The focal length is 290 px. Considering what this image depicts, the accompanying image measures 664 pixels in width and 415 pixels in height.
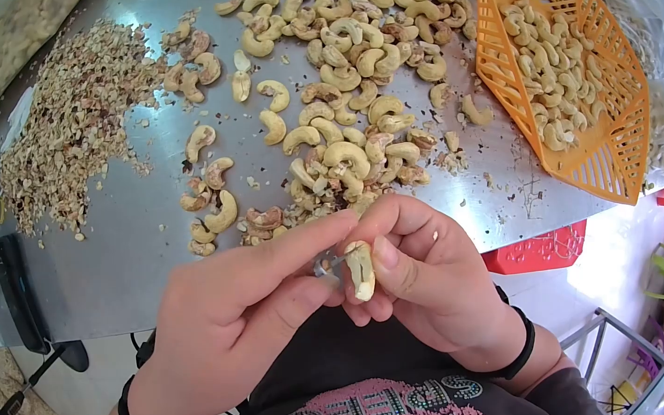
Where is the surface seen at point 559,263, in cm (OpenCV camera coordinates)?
(49.0, 9.9, 46.7)

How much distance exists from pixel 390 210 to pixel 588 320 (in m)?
1.691

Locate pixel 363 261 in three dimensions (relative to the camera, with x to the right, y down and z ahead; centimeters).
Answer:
(1.3, 2.3, 12.1)

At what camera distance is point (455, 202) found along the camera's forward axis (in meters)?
0.210

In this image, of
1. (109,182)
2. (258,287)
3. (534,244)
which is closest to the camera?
(258,287)

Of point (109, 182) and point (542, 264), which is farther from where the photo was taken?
point (542, 264)

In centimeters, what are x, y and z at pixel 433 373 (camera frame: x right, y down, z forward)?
(9.0, 14.1, 20.9)

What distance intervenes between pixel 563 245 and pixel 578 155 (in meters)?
0.364

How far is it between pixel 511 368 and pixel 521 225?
0.408 ft

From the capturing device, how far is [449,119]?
0.201m

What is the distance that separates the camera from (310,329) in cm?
25.1

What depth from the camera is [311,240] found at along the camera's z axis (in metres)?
0.114

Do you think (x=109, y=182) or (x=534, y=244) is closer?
(x=109, y=182)

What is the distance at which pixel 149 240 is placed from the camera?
0.655 feet

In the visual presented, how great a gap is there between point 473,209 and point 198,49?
0.802 ft

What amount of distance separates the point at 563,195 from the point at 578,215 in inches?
1.39

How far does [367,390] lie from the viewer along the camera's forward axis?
7.79 inches

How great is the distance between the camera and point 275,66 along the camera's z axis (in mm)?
190

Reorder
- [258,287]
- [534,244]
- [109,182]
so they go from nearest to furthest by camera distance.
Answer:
[258,287] → [109,182] → [534,244]

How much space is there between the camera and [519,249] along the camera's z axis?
45.5 centimetres

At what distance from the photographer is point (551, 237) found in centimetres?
44.8

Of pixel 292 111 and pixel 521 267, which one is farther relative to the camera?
pixel 521 267

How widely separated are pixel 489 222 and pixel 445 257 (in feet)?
0.347
